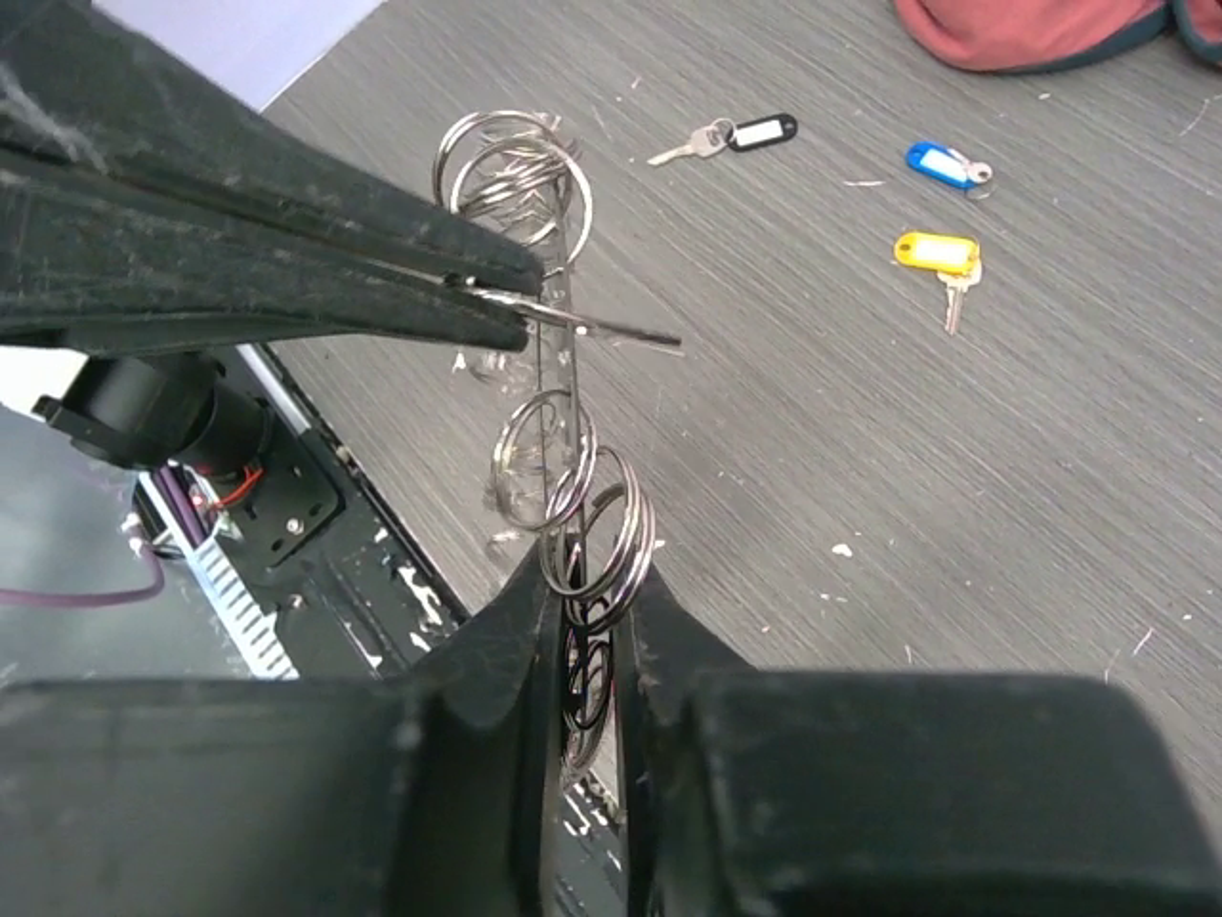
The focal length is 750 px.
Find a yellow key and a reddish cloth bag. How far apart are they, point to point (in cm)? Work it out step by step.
Yellow key: pixel (919, 249), depth ≈ 45.7 cm
Reddish cloth bag: pixel (990, 37), depth ≈ 45.8 cm
Gap across the image ≈ 13.9 cm
Depth gap = 45.8 - 45.7 = 0.1 cm
Straight-line distance = sqrt(gap across the image^2 + depth gap^2) = sqrt(13.9^2 + 0.1^2) = 13.9 cm
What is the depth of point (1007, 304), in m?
0.441
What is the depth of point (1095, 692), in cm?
3.5
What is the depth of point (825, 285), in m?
0.471
